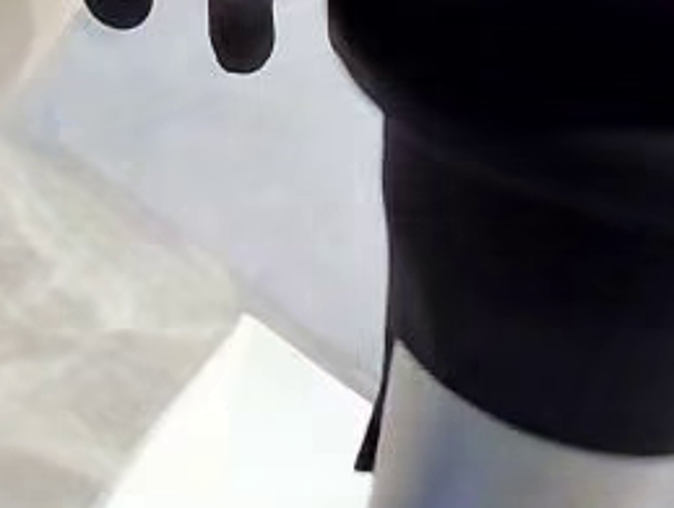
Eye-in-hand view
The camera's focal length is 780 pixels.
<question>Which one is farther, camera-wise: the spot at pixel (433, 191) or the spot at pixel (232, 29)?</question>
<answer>the spot at pixel (232, 29)</answer>
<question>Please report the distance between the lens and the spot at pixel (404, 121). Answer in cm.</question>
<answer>6.2 centimeters</answer>
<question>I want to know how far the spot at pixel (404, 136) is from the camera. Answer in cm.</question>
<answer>6.4 centimeters</answer>
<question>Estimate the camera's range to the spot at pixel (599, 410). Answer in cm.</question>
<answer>7.2 centimeters</answer>
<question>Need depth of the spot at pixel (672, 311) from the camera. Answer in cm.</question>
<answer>6.5 centimeters</answer>
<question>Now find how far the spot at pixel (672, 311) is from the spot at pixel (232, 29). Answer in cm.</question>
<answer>11.5 centimeters</answer>
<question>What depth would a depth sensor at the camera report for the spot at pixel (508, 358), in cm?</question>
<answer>7.1 centimeters</answer>
